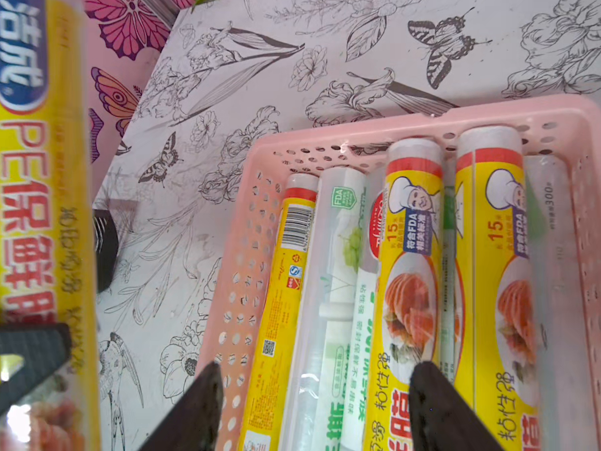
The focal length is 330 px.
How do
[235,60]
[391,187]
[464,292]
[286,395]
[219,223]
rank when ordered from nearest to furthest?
[464,292]
[391,187]
[286,395]
[219,223]
[235,60]

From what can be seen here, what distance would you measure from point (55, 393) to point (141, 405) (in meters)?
0.277

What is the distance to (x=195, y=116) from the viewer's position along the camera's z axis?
509 millimetres

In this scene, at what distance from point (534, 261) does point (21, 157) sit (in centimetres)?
26.7

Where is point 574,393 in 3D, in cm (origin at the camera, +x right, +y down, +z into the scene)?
(14.7, 8.3, 18.0)

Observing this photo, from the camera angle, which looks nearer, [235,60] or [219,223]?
[219,223]

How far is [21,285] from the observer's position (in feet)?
0.447

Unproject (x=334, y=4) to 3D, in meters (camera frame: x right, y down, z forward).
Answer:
(0.047, -0.284, 0.432)

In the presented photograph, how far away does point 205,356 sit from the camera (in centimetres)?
26.1

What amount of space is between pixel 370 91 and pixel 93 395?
336mm

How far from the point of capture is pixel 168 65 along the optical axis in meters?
0.598

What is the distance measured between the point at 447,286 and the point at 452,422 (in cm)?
16.2

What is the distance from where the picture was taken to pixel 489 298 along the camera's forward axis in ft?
0.585

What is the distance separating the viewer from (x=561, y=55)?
269mm

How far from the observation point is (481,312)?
0.586ft

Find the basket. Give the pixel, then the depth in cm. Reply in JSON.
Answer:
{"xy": [467, 116], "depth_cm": 21.3}

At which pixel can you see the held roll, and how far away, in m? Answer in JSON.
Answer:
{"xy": [31, 184], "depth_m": 0.135}

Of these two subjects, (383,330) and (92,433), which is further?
(383,330)

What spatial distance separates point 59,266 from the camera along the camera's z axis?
0.143 m
